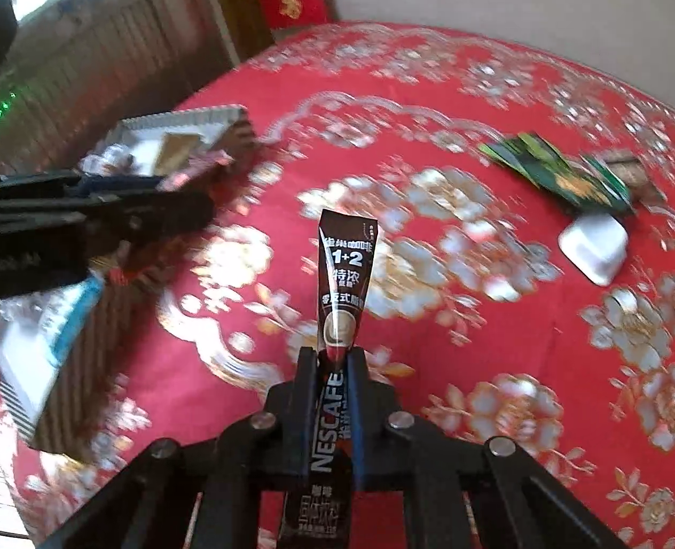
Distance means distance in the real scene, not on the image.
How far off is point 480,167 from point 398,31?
14.85 inches

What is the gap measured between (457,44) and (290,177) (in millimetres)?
360

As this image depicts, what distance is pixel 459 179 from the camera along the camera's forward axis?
0.221m

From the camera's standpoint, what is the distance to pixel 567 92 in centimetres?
27.6

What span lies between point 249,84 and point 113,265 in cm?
37.5

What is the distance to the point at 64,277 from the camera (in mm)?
65

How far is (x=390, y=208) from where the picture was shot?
21.6cm

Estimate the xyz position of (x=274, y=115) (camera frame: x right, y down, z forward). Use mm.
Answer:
(-66, -167, 313)

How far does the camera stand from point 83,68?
367mm

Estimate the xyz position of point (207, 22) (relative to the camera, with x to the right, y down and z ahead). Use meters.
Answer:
(-0.281, -0.550, 0.519)

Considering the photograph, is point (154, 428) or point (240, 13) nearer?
point (154, 428)

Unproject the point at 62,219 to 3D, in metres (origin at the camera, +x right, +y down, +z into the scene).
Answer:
(-0.072, -0.014, 0.063)

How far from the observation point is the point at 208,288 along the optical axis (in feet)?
0.672

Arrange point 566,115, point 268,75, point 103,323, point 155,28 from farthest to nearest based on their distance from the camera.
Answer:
point 155,28
point 268,75
point 566,115
point 103,323

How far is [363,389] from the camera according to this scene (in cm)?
9.7

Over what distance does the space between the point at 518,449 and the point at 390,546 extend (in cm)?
9.5

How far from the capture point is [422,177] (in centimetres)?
22.7

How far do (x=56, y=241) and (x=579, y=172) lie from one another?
288mm

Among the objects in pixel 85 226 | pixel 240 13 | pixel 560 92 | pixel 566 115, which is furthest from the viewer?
pixel 240 13

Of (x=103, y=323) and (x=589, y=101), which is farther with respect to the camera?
(x=589, y=101)

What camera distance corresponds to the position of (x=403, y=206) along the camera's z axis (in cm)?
21.5

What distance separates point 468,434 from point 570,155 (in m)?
0.242

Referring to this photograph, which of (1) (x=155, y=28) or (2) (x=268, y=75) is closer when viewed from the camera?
(2) (x=268, y=75)
